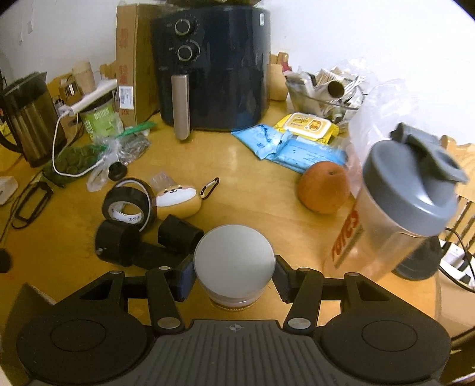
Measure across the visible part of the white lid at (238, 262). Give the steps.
Physical size ~ 4.6 cm
Endpoints: (202, 285), (269, 243)
Size in pixels = sqrt((269 - 202)**2 + (285 - 243)**2) = 79 px
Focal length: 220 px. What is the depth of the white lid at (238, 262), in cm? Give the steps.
Distance = focal length * physical size / size in pixels = 220 * 4.6 / 79 = 12.8 cm
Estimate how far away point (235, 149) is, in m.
0.441
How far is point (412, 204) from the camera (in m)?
0.110
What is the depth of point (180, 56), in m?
0.343
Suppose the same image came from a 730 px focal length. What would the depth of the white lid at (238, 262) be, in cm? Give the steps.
Distance = focal length * physical size / size in pixels = 730 * 4.6 / 79 = 42.5 cm
